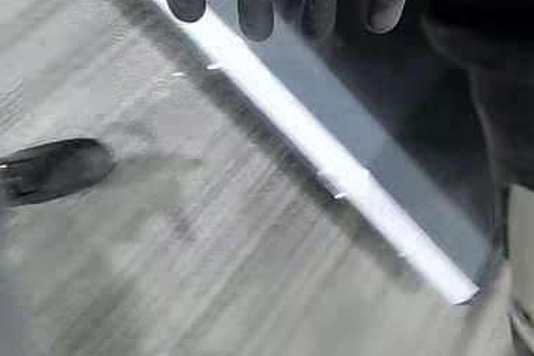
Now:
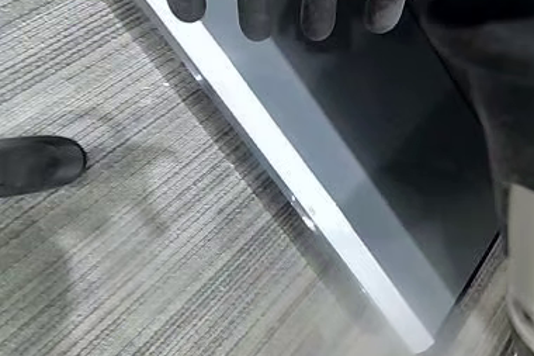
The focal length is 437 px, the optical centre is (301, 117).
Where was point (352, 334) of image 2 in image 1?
[392, 294]
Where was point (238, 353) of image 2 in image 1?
[284, 324]
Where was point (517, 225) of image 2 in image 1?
on the gripper
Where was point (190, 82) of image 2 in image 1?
[200, 70]
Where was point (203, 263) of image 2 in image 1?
[238, 243]
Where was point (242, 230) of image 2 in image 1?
[272, 206]
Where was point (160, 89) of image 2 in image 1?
[173, 80]
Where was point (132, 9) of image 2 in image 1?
[135, 5]
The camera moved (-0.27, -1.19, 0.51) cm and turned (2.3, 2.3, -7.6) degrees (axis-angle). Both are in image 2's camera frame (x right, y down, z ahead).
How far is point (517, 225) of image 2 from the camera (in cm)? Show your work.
In image 1: it moves with the camera, so can't triangulate
Estimated depth ~ 7.5 cm
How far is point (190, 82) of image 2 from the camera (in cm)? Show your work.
In image 1: (200, 70)
Lens distortion: small
Corrected for the turn = (200, 70) rotated by (-2.3, -2.3, 7.6) degrees = (188, 73)
Shift in y = 73 - 82 = -9 px, too small to triangulate
Estimated depth ~ 56.9 cm
